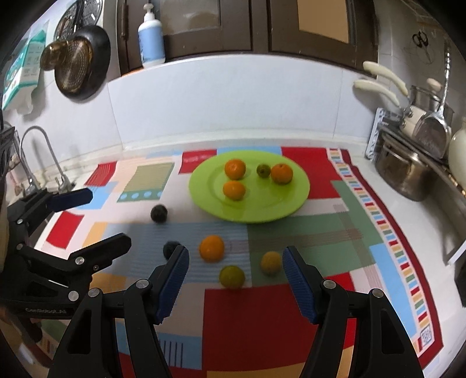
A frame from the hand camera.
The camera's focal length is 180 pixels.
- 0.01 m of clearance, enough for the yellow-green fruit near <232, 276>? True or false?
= false
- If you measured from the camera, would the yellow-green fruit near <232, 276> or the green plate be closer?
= yellow-green fruit
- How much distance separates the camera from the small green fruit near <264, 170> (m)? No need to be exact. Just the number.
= 0.33
